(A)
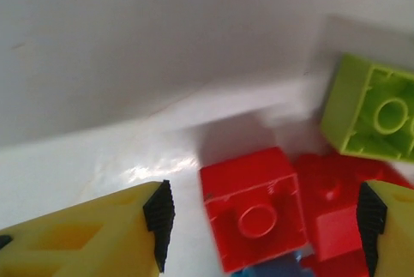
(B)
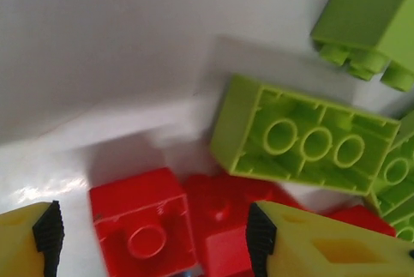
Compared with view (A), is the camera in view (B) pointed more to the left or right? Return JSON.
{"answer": "right"}
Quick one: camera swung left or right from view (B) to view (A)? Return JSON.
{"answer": "left"}
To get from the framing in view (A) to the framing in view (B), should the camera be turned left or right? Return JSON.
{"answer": "right"}
